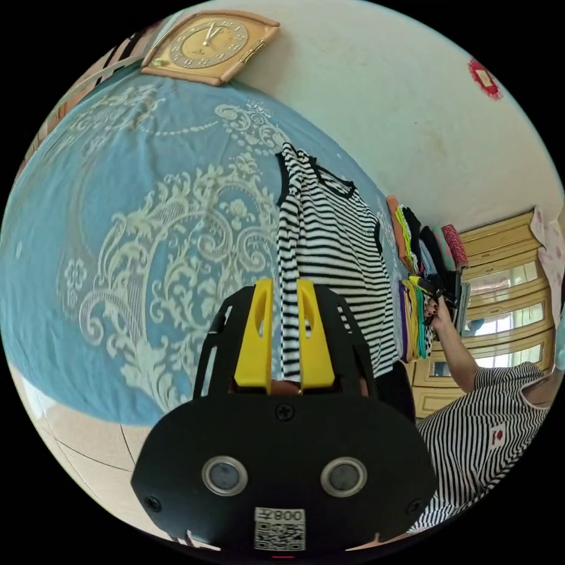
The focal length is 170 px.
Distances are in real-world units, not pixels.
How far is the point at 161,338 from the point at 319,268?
307mm

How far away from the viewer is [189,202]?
210 mm

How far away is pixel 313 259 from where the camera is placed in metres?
0.34

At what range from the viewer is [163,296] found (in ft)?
0.57

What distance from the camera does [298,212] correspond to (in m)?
0.33

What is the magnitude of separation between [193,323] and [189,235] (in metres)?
0.12

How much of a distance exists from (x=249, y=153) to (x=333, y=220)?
0.27 metres

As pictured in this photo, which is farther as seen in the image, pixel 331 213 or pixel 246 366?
pixel 331 213

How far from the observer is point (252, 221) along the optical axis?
0.28m

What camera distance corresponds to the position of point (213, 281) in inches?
8.58

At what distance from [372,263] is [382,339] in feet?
0.86

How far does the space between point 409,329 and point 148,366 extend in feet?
2.95

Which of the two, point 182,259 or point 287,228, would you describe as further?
point 287,228

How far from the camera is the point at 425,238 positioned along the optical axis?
1.01 metres

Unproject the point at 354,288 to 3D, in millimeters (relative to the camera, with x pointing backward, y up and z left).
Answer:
(-415, -3, -186)

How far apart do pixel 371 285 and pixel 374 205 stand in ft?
1.62

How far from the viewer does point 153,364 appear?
148 mm

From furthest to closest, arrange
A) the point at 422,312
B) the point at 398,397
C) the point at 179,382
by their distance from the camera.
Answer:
the point at 422,312 → the point at 398,397 → the point at 179,382

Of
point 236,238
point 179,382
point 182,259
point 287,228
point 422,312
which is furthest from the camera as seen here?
point 422,312

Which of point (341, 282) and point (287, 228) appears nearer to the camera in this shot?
point (287, 228)

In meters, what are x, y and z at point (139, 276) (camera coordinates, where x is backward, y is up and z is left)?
(-0.158, 0.013, 0.180)

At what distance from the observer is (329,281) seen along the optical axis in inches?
14.10

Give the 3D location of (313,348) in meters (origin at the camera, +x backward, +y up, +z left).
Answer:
(-0.074, -0.029, -0.014)
